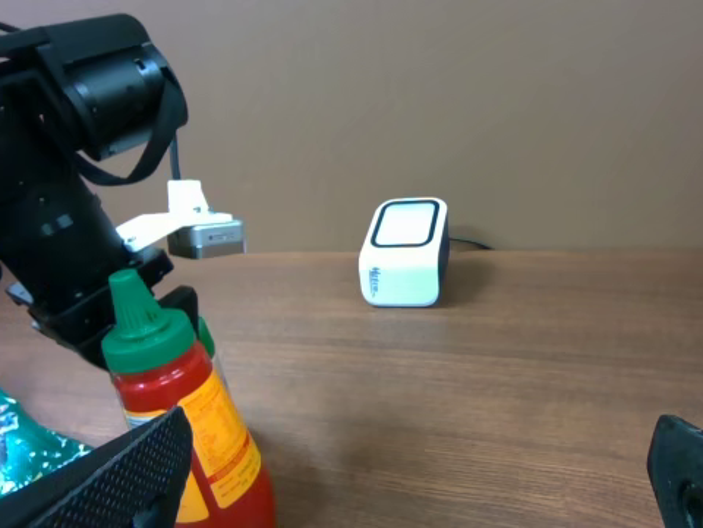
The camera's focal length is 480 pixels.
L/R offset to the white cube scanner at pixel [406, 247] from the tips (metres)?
Left by 0.018 metres.

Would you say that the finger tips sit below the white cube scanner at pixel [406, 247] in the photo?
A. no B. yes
B

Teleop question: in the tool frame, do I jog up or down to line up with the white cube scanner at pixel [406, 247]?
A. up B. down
B

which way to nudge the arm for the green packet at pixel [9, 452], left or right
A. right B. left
B

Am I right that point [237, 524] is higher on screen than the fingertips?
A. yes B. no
B

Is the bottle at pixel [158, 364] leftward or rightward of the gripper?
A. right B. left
B

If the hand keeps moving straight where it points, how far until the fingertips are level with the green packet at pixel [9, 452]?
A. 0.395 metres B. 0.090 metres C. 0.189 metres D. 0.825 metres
C

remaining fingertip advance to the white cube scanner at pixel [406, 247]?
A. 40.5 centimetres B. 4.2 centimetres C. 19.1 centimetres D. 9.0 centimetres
A

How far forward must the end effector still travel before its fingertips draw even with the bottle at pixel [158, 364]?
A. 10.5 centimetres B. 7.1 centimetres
A

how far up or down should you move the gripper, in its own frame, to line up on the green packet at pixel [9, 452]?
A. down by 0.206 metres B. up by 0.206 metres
A

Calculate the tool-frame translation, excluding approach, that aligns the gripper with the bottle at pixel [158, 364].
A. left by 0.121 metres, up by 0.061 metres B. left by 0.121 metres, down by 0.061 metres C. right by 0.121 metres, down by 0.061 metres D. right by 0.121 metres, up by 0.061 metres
B

